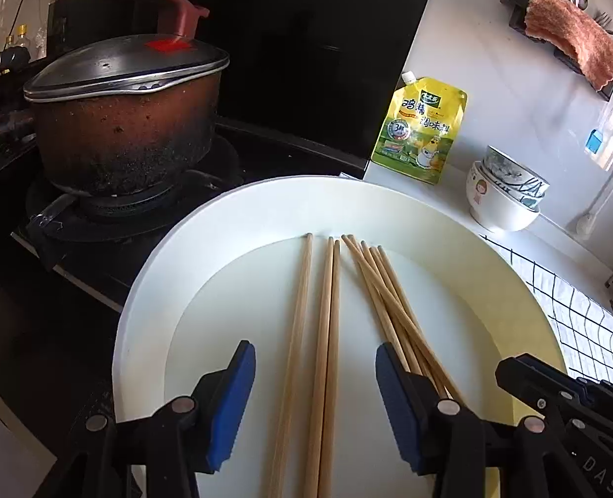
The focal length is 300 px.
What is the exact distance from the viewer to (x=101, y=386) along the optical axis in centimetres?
15.6

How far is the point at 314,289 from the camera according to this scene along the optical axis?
0.744ft

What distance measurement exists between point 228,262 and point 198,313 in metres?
0.050

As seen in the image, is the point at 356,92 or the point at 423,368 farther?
the point at 356,92

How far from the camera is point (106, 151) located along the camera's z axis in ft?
0.574

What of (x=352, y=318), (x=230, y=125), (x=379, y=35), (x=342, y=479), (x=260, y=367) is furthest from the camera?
(x=230, y=125)

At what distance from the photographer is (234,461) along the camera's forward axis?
128 millimetres

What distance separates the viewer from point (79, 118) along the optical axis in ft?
0.491

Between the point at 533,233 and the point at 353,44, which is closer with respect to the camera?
the point at 353,44

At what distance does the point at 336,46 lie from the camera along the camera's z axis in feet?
1.189

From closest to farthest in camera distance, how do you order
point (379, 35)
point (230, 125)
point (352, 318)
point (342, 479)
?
point (342, 479) → point (352, 318) → point (379, 35) → point (230, 125)

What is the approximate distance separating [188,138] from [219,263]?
10.6cm

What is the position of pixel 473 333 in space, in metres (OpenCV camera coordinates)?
(0.147, 0.072, 0.230)

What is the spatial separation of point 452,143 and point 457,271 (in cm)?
30.0

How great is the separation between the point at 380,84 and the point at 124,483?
0.470 meters

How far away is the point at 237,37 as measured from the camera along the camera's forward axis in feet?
1.266

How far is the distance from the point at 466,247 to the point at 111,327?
0.302 meters

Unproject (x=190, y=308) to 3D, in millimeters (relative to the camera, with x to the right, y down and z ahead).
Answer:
(-79, 39, 191)

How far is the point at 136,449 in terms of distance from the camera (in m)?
0.060

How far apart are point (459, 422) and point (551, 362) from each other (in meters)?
0.183

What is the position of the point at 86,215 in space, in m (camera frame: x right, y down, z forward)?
(-0.198, -0.034, 0.220)

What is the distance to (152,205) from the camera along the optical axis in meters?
0.248

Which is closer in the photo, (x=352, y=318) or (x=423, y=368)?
(x=423, y=368)
